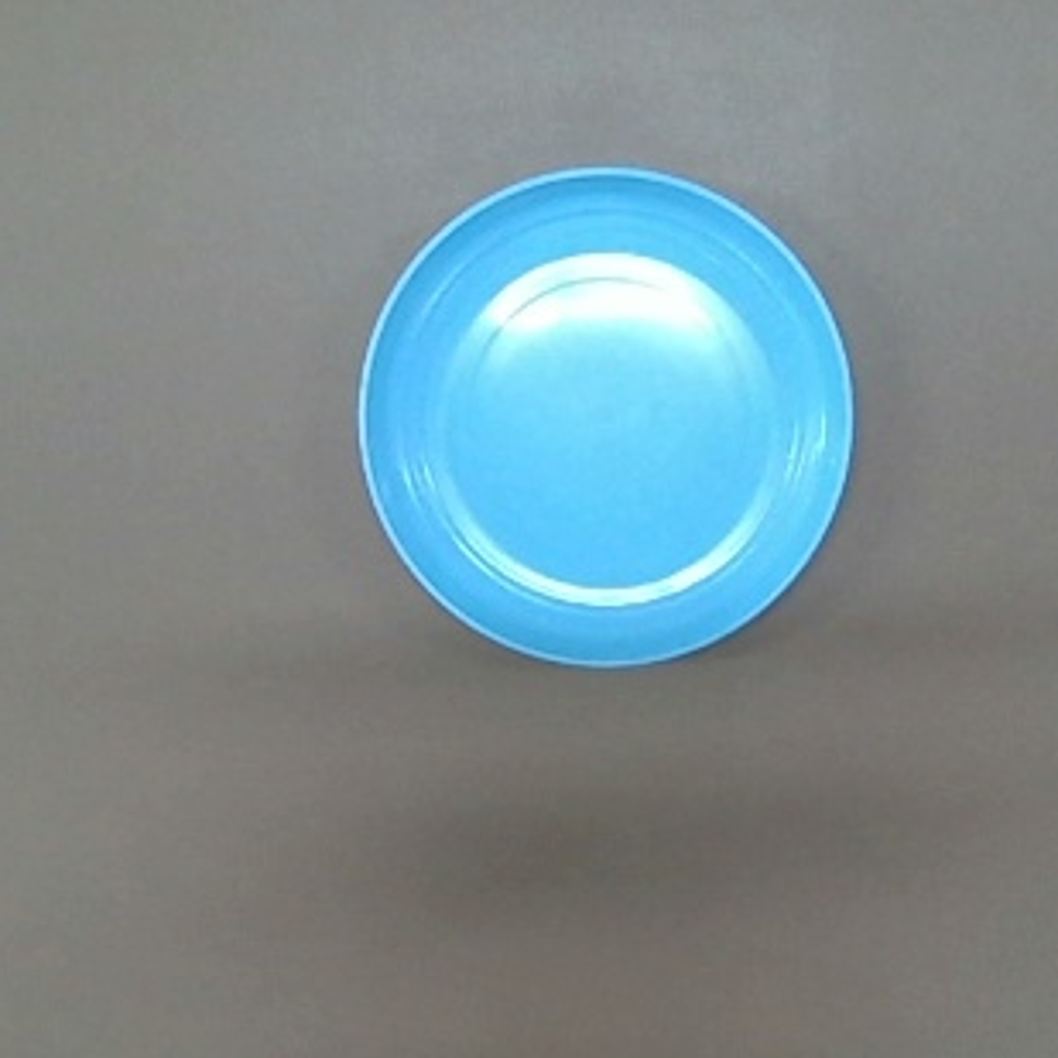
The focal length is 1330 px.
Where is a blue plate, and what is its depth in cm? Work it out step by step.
Pixel: (604, 371)
Edge pixels: (606, 169), (606, 665)
Span in pixels = 665 - 169 = 496 px
Actual span: about 19.7 cm
Distance = focal length * actual span / span in pixels = 1330 * 19.7 / 496 = 52.8 cm
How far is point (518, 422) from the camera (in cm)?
54.7
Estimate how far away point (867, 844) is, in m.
0.586
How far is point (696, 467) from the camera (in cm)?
54.7
